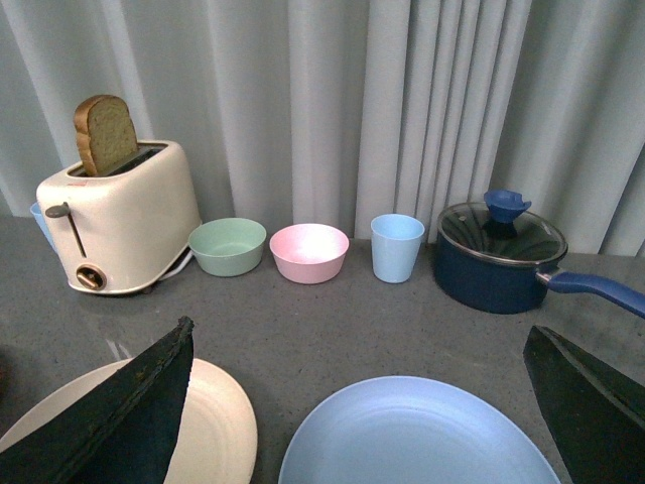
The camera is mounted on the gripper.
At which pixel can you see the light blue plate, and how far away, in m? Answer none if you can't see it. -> (x=418, y=435), 0.370 m
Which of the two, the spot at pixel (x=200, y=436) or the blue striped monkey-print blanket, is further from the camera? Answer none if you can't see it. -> none
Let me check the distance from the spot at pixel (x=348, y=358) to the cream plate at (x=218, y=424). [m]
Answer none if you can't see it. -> 0.158
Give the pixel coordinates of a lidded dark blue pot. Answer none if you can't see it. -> (x=500, y=256)
